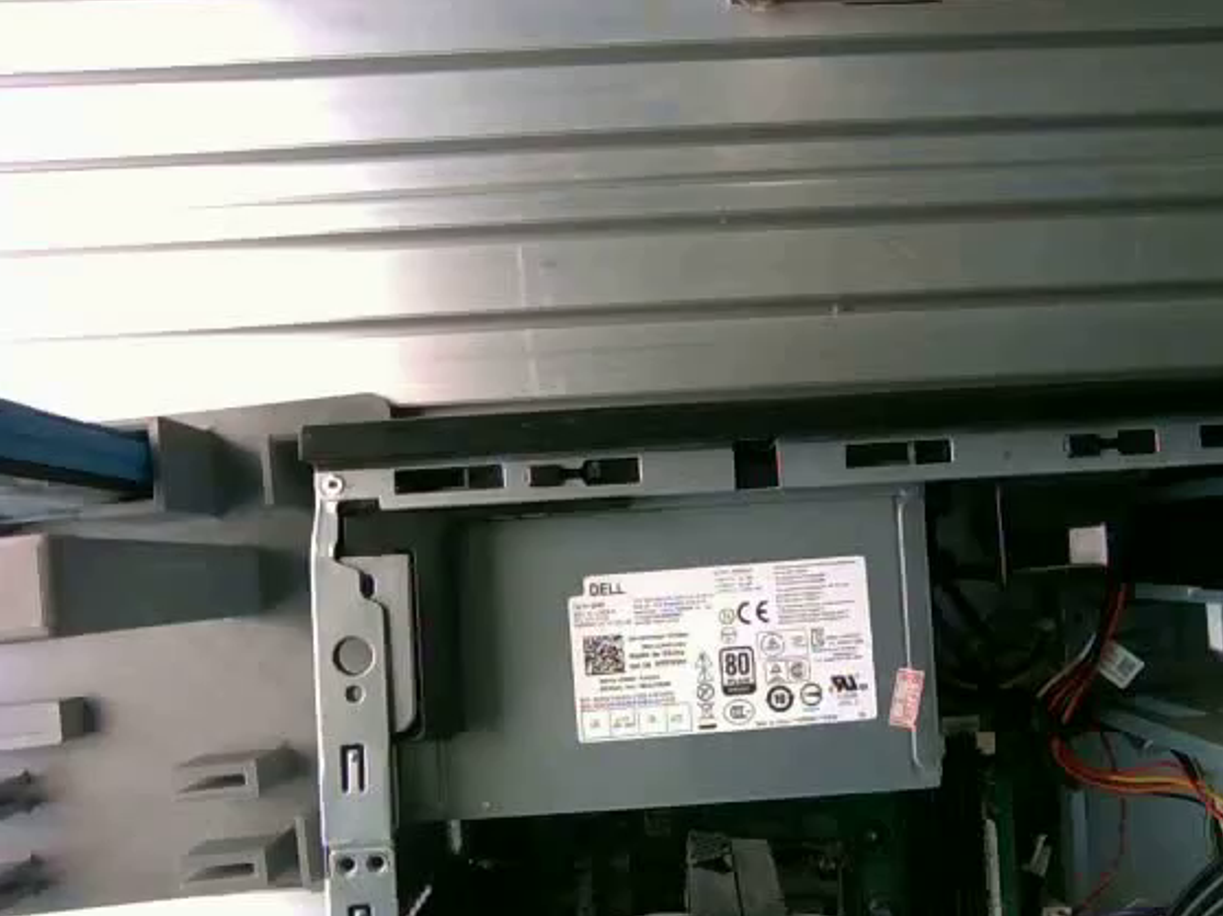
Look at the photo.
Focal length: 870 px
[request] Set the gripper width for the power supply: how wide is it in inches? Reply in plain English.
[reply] It measures about 3.0 inches.
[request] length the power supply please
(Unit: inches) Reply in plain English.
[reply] It's about 4.8 inches long.
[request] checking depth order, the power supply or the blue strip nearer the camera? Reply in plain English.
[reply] The power supply is the nearer one.
